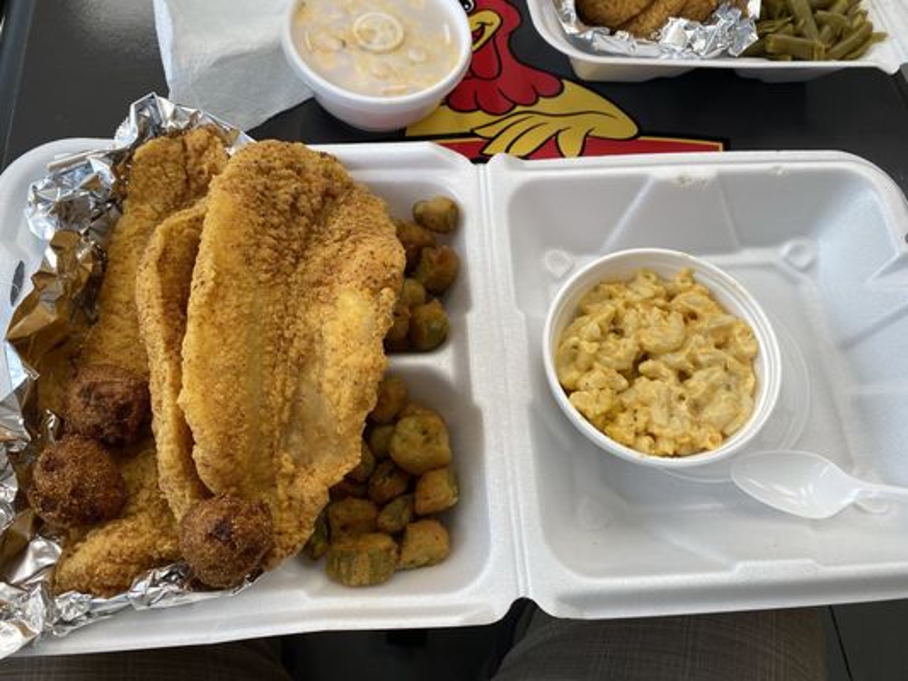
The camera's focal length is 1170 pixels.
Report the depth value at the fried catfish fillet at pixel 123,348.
516 mm
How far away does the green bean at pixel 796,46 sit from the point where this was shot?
646 mm
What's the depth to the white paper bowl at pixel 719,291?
574 mm
